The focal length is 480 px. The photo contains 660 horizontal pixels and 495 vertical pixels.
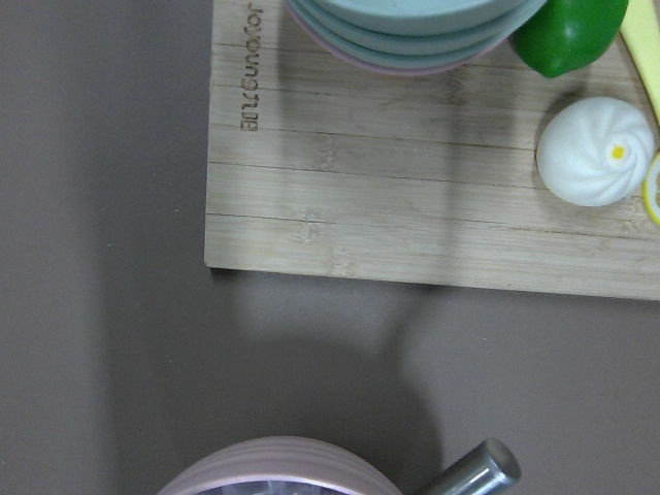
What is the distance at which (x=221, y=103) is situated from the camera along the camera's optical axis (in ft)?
0.922

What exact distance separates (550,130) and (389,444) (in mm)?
227

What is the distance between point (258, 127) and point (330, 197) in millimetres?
60

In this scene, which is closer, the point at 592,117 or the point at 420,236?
the point at 592,117

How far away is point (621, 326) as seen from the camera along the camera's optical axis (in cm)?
31.3

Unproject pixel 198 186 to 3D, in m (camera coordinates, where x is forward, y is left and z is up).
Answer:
(0.302, 0.084, 0.038)

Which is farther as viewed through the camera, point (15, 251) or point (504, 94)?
point (15, 251)

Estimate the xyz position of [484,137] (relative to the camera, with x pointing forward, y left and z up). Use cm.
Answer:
(28.3, -9.1, 6.4)

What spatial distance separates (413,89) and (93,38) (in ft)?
0.642

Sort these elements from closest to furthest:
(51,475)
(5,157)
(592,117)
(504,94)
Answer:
(592,117) < (504,94) < (5,157) < (51,475)

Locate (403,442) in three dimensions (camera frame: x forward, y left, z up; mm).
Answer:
(328, -50, -136)

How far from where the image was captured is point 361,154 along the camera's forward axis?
285 millimetres

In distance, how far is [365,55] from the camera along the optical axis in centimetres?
20.5

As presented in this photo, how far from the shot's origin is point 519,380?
1.050 ft

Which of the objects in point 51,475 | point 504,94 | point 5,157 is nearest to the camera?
point 504,94

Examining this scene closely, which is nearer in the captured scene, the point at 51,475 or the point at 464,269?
the point at 464,269

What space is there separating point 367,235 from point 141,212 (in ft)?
0.475

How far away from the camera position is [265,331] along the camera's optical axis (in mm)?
317

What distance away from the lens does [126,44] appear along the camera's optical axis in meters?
0.289

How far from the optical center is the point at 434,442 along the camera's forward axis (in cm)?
32.8

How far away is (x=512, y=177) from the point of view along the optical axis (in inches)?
11.31

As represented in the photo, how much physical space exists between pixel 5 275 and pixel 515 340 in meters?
0.339

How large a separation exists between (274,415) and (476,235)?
180mm
